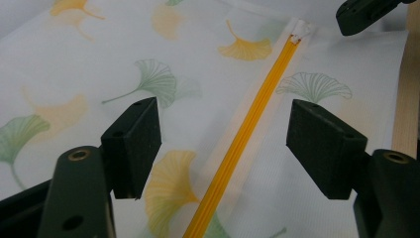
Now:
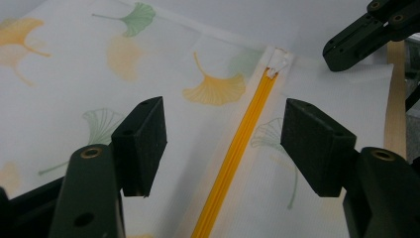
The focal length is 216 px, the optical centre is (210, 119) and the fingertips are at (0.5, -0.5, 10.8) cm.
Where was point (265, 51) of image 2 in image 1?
[290, 22]
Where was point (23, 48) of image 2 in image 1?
[83, 12]
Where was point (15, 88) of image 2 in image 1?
[79, 42]
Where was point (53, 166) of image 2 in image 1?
[114, 97]
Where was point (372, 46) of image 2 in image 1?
[385, 6]
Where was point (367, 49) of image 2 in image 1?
[380, 9]
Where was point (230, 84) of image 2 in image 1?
[258, 46]
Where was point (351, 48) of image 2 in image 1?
[363, 8]
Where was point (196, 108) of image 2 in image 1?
[229, 62]
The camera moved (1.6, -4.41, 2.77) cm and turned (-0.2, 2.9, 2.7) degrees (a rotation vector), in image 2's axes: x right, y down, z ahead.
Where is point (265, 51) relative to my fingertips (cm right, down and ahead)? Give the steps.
Match in image 1: (290, 22)
Lens distortion: small
With the camera's turn undone = (290, 22) rotated by (0.2, -2.9, -2.7) degrees = (273, 19)
Shift in y = 19 - 51 = -32 px
Pixels from centre = 19 - 119 = -100 px
Depth = (focal length * move down - pixels from centre * move ahead) / shift = (216 * (-4.41) - (-100) * 2.77) / (-32) = (-952.56 - (-277)) / (-32) = -675.56 / (-32) = 21.1 cm
Right of the camera = (x - centre x) * depth / focal length = (265 - 210) * 21.1 / 216 = 5.4 cm
Down from the camera = (y - centre y) * depth / focal length = (51 - 119) * 21.1 / 216 = -6.6 cm
From the fingertips = (right, down, depth) - fingertips = (5.4, -6.6, 21.1) - (0.5, -0.5, 10.8) = (4.9, -6.1, 10.3) cm
Would closing now pinch that exact spot? no
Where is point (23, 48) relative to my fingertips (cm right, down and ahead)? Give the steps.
Match in image 1: (83, 12)
Lens distortion: small
With the camera's turn undone = (83, 12) rotated by (0.2, -2.9, -2.7) degrees = (62, 14)
Shift in x = 62 - 23 = 39 px
Pixels from centre = 62 - 210 = -148 px
Depth = (focal length * move right - pixels from centre * move ahead) / shift = (216 * 1.6 - (-148) * 2.77) / 39 = (345.6 - (-409.96)) / 39 = 755.56 / 39 = 19.4 cm
Right of the camera ≈ -17.0 cm
Down from the camera ≈ -6.5 cm
From the fingertips = (right, down, depth) - fingertips = (-17.0, -6.5, 19.4) - (0.5, -0.5, 10.8) = (-17.5, -6.0, 8.6) cm
Would closing now pinch that exact spot? no
